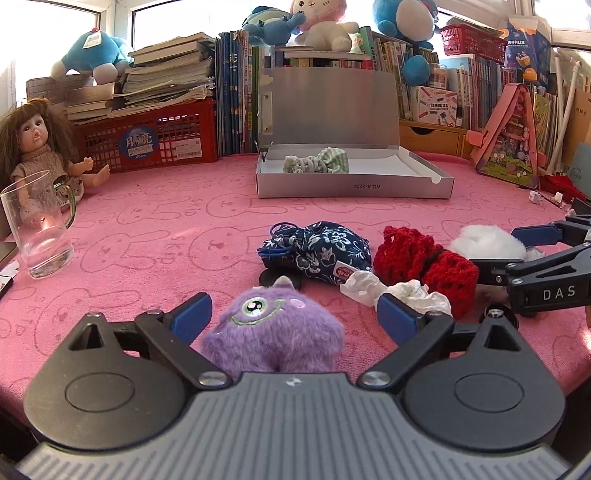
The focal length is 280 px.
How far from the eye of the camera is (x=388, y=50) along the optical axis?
56.2cm

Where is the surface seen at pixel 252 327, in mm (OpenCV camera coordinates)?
(-22, 48, 133)

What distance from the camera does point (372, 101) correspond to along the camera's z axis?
21.82 inches

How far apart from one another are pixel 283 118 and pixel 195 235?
0.375 m

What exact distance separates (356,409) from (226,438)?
2.7cm

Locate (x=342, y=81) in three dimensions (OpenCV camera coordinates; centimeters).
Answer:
(10.4, -33.7, 54.4)

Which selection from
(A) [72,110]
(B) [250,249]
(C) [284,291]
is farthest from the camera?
(A) [72,110]

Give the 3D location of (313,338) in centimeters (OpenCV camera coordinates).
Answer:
(0.9, 5.3, 13.0)

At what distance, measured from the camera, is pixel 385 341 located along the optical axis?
0.533 feet

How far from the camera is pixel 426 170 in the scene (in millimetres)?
446

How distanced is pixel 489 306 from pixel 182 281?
253mm

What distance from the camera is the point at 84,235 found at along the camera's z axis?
0.923 ft

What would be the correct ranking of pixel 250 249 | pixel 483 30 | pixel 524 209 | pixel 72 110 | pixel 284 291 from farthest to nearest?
pixel 483 30 → pixel 72 110 → pixel 524 209 → pixel 250 249 → pixel 284 291

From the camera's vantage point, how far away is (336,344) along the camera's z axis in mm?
132

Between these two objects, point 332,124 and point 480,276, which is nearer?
point 480,276

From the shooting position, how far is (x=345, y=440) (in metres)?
0.040

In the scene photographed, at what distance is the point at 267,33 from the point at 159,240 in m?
0.538

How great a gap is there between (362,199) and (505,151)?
0.446 metres

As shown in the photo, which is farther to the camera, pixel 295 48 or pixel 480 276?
pixel 295 48

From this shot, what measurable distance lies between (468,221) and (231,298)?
1.011 feet

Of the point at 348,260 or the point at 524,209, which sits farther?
the point at 524,209

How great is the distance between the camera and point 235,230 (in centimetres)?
29.1

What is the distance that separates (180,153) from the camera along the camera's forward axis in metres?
0.556
